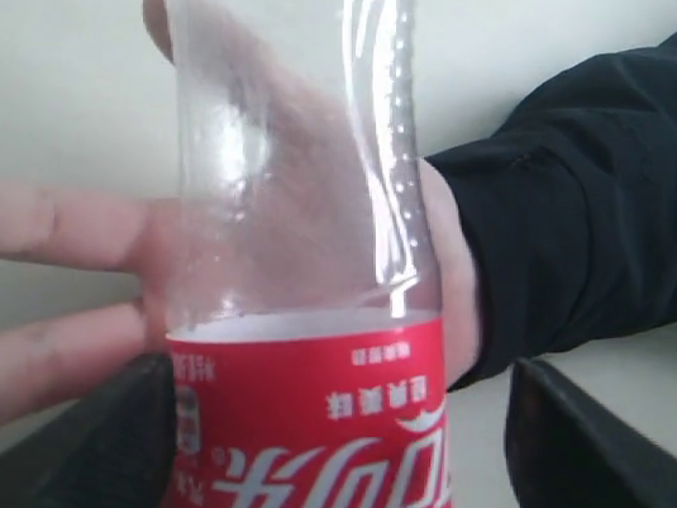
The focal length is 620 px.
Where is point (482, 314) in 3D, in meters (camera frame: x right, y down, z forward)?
(0.045, 0.019, 0.195)

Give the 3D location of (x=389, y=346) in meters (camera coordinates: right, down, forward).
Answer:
(0.009, 0.016, 0.105)

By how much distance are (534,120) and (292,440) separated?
198mm

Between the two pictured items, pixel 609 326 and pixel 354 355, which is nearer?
pixel 354 355

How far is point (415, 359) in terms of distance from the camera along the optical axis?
10.8cm

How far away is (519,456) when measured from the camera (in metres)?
0.114

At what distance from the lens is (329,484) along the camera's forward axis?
0.332ft

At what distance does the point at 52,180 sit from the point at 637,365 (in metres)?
0.323

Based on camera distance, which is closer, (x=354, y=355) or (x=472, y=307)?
(x=354, y=355)

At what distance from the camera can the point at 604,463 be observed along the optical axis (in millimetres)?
84

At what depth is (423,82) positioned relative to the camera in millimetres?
308

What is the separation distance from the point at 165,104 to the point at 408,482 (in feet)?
0.571

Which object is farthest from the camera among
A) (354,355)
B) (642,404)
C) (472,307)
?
(642,404)

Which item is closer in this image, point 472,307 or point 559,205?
point 472,307

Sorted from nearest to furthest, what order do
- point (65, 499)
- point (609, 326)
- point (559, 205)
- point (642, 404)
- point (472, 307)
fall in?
point (65, 499), point (472, 307), point (559, 205), point (609, 326), point (642, 404)

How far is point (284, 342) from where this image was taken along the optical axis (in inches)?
4.03

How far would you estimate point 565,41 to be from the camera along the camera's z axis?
0.381 metres

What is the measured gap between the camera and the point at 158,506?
0.112 m

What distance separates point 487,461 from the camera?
292 mm

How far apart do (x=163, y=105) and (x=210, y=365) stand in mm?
152

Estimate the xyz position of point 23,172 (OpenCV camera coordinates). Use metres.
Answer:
(-0.101, -0.026, 0.202)

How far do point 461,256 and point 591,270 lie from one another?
0.066 meters
